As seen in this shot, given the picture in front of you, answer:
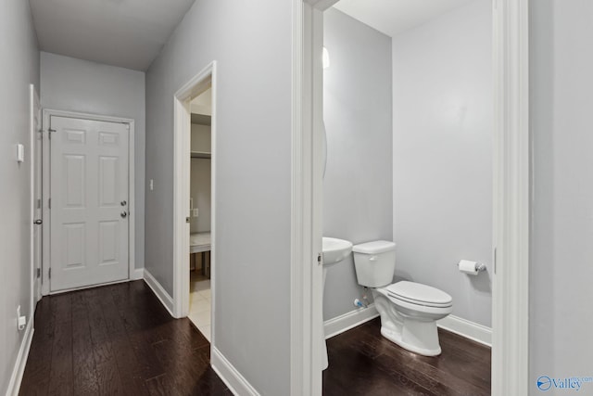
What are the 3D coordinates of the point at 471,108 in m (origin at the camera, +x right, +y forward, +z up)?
(1.41, 2.40, 0.72)

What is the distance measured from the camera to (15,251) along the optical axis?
187cm

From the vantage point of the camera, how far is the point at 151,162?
144 inches

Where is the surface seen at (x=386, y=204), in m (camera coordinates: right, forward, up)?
(0.90, 2.94, -0.06)

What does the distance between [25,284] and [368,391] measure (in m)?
2.63

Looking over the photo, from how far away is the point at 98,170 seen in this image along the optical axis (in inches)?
144

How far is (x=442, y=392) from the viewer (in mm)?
1757

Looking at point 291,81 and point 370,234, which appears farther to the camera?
point 370,234

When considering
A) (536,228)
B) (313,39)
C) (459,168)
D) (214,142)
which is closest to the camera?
(536,228)

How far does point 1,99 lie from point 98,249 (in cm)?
266

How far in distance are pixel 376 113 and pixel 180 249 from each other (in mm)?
2260

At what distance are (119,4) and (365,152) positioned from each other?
2.45 m

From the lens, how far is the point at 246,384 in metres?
1.69

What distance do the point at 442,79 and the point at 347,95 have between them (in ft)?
2.75

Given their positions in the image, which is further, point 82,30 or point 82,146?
point 82,146

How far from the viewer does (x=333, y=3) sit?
134 cm

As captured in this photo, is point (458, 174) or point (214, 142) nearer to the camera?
point (214, 142)

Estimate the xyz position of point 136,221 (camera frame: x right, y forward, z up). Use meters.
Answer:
(-2.12, 3.94, -0.31)

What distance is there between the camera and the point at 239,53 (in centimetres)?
179

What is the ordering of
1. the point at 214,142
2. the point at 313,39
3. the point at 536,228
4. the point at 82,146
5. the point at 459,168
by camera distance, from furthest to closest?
the point at 82,146, the point at 459,168, the point at 214,142, the point at 313,39, the point at 536,228

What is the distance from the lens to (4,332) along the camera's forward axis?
1.52 metres

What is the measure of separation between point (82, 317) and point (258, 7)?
3046 millimetres

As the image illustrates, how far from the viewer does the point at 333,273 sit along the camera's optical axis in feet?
8.09
